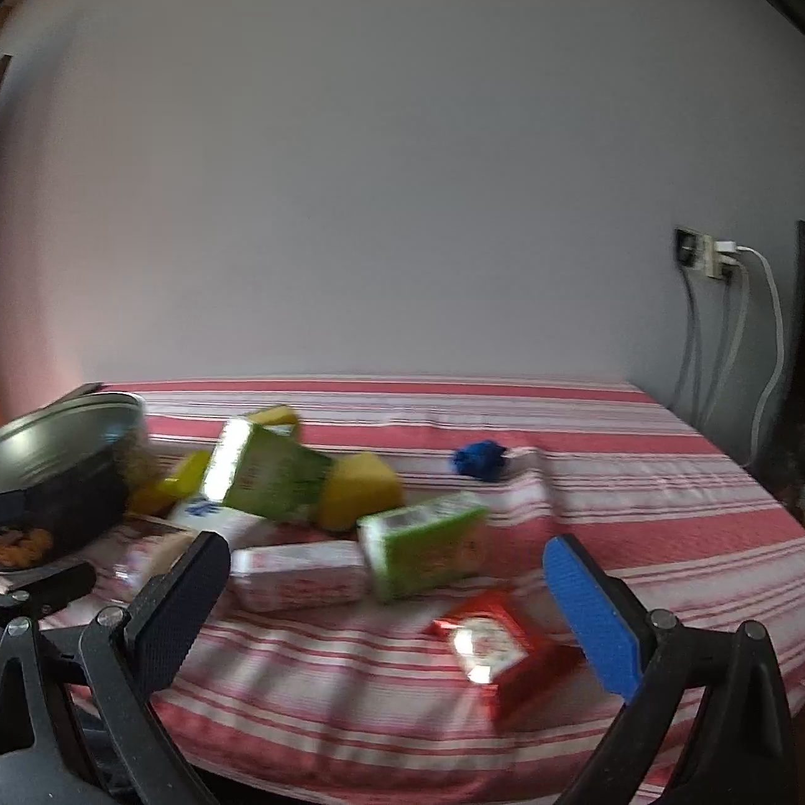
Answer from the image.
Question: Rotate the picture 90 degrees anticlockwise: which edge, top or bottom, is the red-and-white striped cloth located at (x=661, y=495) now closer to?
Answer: top

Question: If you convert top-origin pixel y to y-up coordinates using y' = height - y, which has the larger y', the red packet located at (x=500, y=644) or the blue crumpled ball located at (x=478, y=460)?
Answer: the blue crumpled ball

